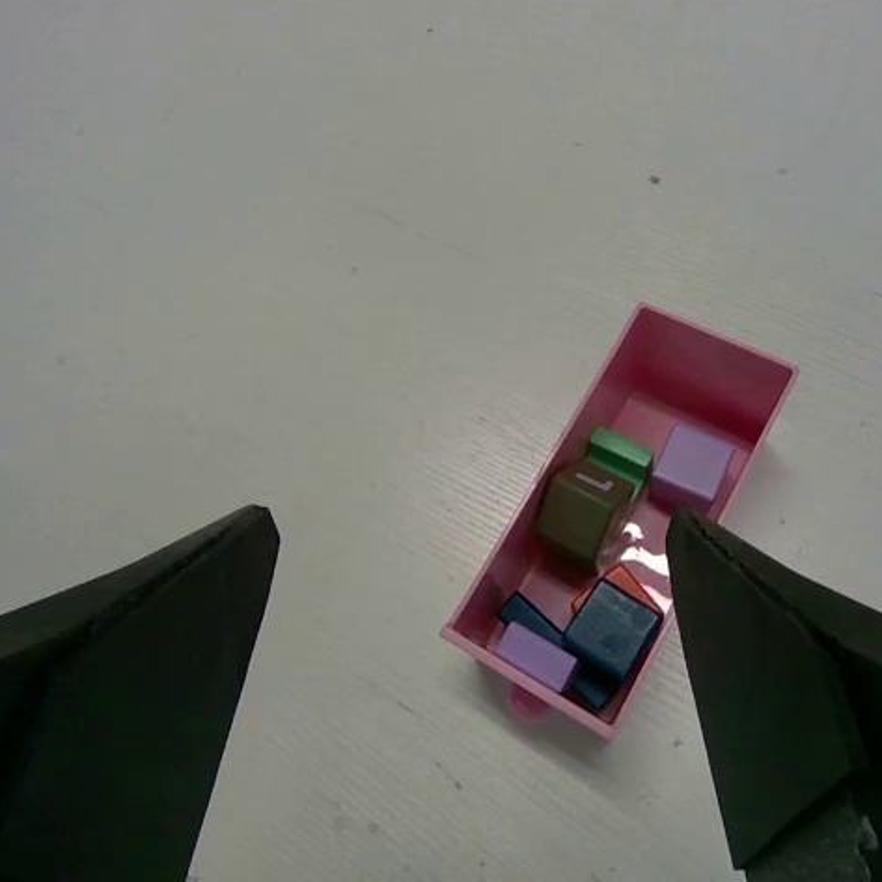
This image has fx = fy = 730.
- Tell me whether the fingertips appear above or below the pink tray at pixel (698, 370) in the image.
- below
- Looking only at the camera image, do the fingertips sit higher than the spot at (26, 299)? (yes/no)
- no
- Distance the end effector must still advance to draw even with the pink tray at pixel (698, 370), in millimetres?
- about 161 millimetres
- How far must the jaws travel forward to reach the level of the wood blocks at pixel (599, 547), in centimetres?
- about 8.0 centimetres
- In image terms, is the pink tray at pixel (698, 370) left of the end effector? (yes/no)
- no
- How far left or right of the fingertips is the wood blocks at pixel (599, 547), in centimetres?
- right 4.7 centimetres
